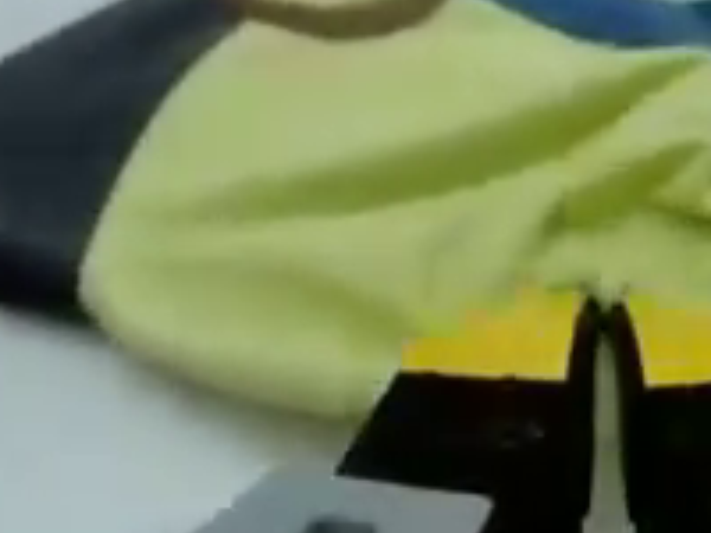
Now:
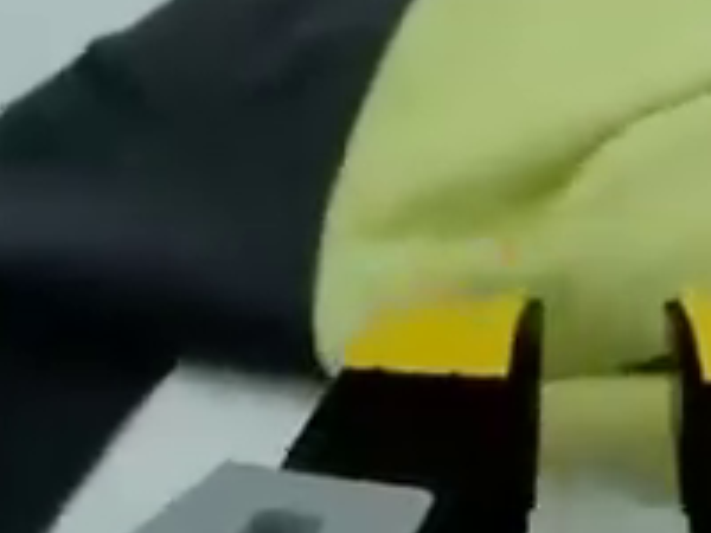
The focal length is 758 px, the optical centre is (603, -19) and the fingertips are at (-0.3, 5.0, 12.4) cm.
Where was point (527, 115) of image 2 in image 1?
[268, 171]
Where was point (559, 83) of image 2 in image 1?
[295, 149]
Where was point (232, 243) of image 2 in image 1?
[35, 233]
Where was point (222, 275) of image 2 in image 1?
[26, 252]
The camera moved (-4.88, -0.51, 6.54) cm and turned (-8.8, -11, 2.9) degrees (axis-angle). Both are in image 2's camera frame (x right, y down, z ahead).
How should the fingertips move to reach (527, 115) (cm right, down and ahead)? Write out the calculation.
In image 1: (268, 171)
Lens distortion: too large to triangulate
Depth ≈ 19.7 cm
Right of the camera = (x − centre x) × depth / focal length = (527 − 603) × 19.7 / 758 = -2.0 cm
Down from the camera = (y − centre y) × depth / focal length = (115 − (-19)) × 19.7 / 758 = 3.5 cm
Offset = (right, down, depth) − fingertips = (-2.0, 3.5, 19.7) − (-0.3, 5.0, 12.4) = (-1.7, -1.5, 7.3) cm
Is that point where the fingertips would close? no
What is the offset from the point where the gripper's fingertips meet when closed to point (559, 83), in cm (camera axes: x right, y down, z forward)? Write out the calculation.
In image 1: (295, 149)
Lens distortion: too large to triangulate
Depth ≈ 20.8 cm
Right of the camera = (x − centre x) × depth / focal length = (559 − 603) × 20.8 / 758 = -1.2 cm
Down from the camera = (y − centre y) × depth / focal length = (83 − (-19)) × 20.8 / 758 = 2.8 cm
Offset = (right, down, depth) − fingertips = (-1.2, 2.8, 20.8) − (-0.3, 5.0, 12.4) = (-0.9, -2.2, 8.4) cm
Is that point where the fingertips would close? no
